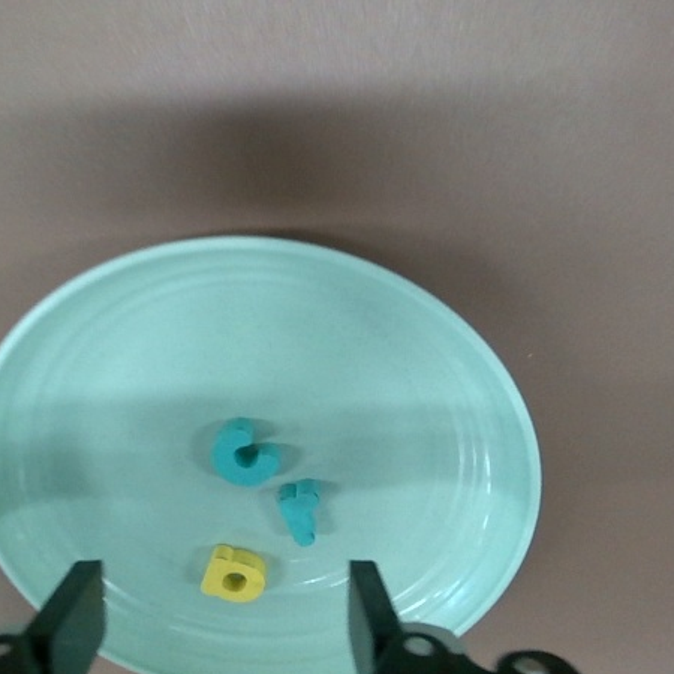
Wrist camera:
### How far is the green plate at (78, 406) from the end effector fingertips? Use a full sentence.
The Euclidean distance from the gripper fingertips to the green plate at (78, 406) is 0.085 metres.

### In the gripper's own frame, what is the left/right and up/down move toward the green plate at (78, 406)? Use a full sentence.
The sideways and vertical offset from the gripper's axis to the green plate at (78, 406) is 0.055 metres left and 0.044 metres up.

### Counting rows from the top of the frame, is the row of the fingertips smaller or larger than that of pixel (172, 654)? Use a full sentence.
The row number is smaller for the fingertips.

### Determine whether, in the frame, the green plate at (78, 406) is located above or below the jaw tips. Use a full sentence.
The green plate at (78, 406) appears above the jaw tips in the frame.

